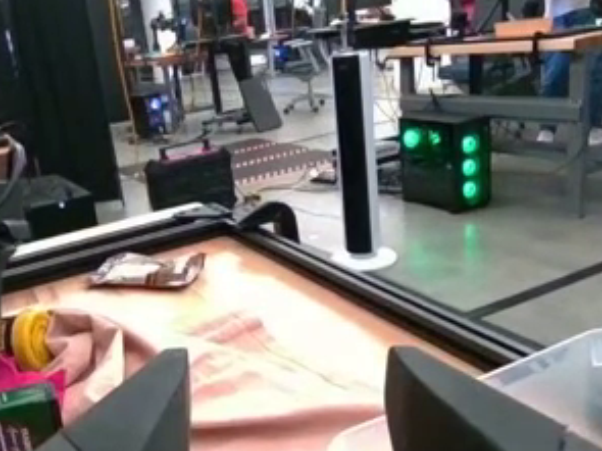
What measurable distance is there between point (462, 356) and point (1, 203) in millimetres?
362

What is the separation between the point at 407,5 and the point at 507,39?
2.805ft

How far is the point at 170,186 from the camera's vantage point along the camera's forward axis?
9.394ft

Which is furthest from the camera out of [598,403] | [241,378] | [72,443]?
[241,378]

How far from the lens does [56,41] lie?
2.411m

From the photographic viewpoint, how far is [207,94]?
4794 millimetres

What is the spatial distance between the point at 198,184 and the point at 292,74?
2137 mm

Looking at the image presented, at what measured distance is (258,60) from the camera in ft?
15.826

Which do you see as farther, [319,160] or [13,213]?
[319,160]

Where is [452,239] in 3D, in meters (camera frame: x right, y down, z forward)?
(0.647, 0.067, 3.000)

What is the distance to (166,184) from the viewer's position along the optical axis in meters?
2.853

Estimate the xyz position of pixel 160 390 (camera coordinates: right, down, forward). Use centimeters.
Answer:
(-1.8, 2.1, 8.3)

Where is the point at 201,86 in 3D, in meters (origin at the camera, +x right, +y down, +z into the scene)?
(-0.731, -0.993, 4.781)

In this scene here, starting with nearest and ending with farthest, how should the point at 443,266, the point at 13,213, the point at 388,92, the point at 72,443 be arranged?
the point at 72,443 < the point at 13,213 < the point at 443,266 < the point at 388,92

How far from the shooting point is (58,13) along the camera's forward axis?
7.863ft

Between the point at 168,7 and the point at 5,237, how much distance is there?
448.3 cm

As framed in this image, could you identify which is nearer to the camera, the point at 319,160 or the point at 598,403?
the point at 598,403

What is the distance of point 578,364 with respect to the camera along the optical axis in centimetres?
36.6

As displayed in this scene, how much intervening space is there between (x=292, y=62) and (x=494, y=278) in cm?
274.5

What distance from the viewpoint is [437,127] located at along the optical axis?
135.85 inches

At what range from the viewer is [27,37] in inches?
93.78

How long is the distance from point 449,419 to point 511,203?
3.487 meters

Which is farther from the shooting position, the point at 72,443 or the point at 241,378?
the point at 241,378
